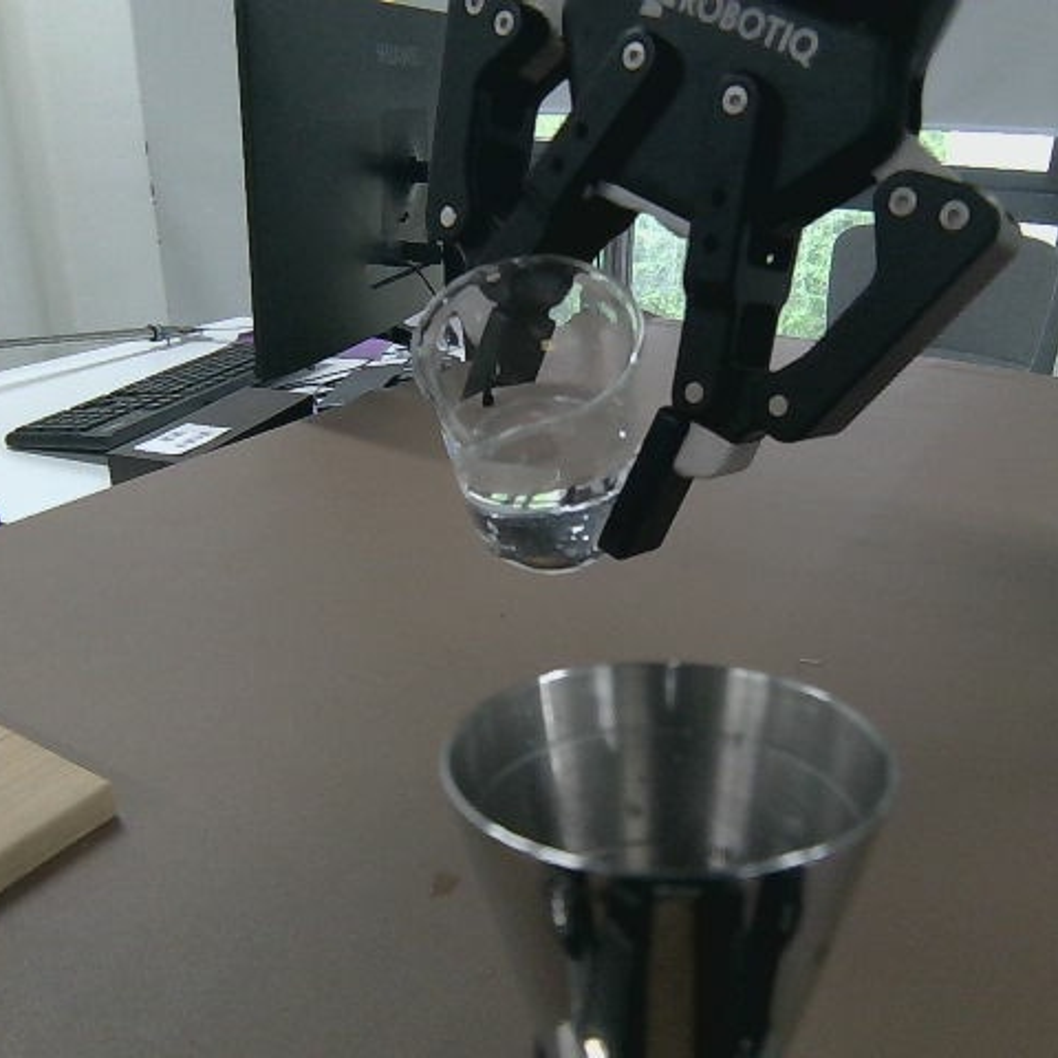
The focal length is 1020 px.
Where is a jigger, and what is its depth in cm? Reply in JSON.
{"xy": [671, 827], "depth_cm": 17.6}
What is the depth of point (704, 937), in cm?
12.8
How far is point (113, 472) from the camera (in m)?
0.910
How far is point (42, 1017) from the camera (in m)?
0.331
